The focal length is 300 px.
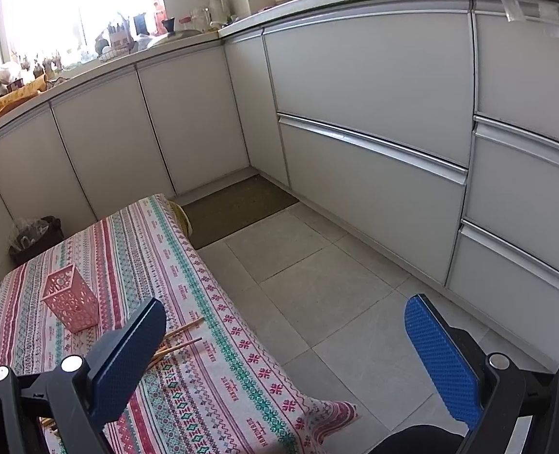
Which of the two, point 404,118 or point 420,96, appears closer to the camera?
point 420,96

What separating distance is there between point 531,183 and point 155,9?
6.461 feet

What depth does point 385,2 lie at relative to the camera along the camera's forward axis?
1.447 feet

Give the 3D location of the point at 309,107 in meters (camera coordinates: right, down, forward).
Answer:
(0.089, -0.362, 0.852)

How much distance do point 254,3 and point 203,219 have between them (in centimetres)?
120.2

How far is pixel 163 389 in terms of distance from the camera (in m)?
0.347

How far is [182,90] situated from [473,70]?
1142mm

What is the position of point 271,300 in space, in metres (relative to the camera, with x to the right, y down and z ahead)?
(-0.023, 0.219, 0.879)

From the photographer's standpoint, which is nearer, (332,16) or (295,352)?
(332,16)

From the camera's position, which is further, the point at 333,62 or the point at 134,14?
the point at 134,14

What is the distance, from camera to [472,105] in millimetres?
410

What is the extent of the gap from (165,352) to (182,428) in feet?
0.409

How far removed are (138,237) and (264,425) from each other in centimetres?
55.4

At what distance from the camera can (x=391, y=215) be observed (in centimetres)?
75.4

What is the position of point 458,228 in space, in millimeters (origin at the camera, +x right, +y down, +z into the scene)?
(386, 6, 564)

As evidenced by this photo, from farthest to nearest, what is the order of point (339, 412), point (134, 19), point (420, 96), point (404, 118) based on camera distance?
point (134, 19) → point (404, 118) → point (420, 96) → point (339, 412)

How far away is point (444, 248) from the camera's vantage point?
2.045ft

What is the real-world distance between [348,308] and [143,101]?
112.5 centimetres

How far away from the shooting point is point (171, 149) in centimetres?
126.0

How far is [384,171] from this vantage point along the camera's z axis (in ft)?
2.300

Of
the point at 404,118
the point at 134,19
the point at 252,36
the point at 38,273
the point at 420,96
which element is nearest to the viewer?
the point at 420,96

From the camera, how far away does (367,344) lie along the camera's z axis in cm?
69.3

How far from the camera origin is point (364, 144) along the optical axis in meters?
0.721
